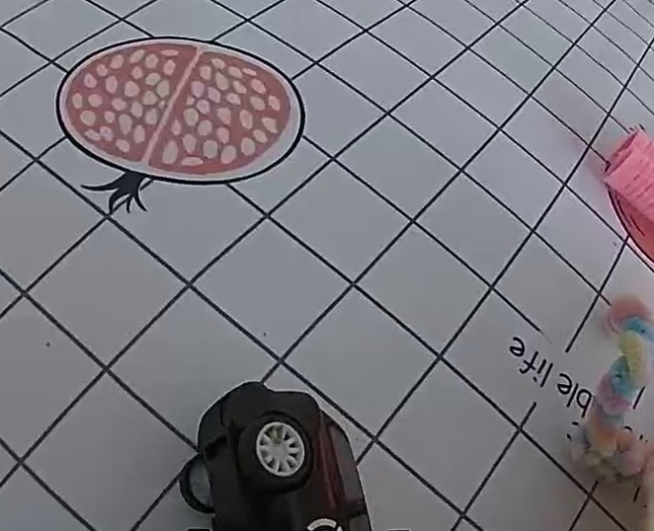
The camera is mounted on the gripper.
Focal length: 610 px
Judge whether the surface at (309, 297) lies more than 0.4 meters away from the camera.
no
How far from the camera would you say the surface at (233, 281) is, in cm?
The depth is 15.0 centimeters.
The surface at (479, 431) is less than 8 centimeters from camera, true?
no
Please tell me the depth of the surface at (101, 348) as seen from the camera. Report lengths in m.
It's roughly 0.133 meters from the lens.
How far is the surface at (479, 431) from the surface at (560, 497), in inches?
Close to 1.2 inches.
